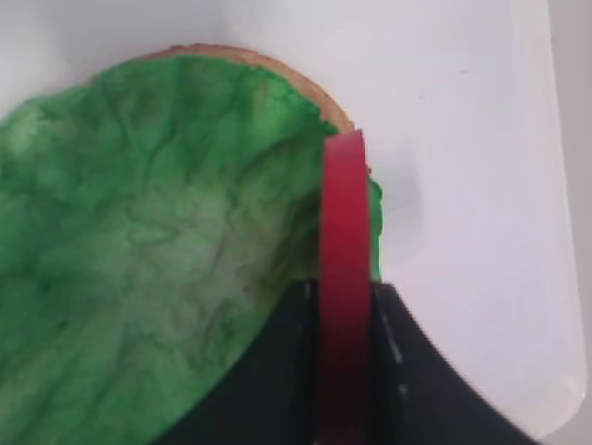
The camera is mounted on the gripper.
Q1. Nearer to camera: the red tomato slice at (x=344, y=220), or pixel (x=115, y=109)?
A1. red tomato slice at (x=344, y=220)

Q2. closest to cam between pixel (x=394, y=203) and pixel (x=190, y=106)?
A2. pixel (x=190, y=106)

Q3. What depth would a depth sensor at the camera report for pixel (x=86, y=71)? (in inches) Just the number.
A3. 6.3

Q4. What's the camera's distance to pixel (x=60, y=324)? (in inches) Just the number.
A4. 6.1

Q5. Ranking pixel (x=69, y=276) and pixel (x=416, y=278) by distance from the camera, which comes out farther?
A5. pixel (x=416, y=278)

